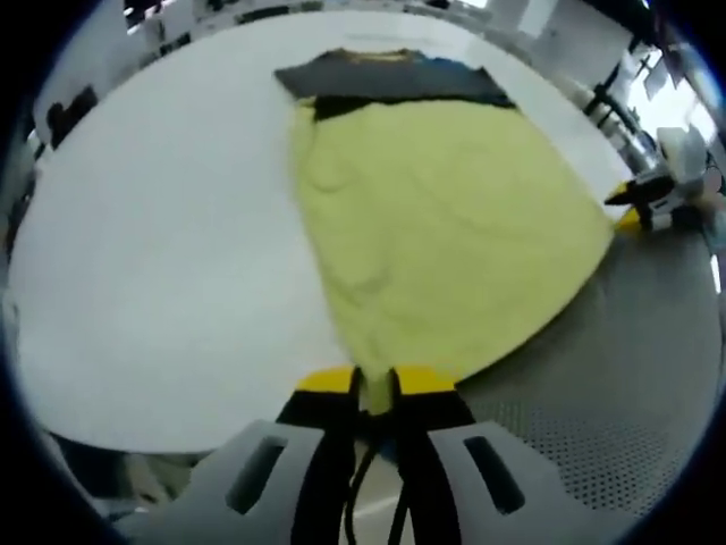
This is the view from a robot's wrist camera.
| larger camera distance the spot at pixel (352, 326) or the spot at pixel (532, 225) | the spot at pixel (532, 225) |
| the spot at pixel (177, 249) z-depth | 13.3 cm |
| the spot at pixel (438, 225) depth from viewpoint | 16.1 cm |
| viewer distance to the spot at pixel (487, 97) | 26.0 cm |
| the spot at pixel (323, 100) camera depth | 19.0 cm |
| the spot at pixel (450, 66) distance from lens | 29.0 cm |
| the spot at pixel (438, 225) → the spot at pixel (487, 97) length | 27.0 cm |
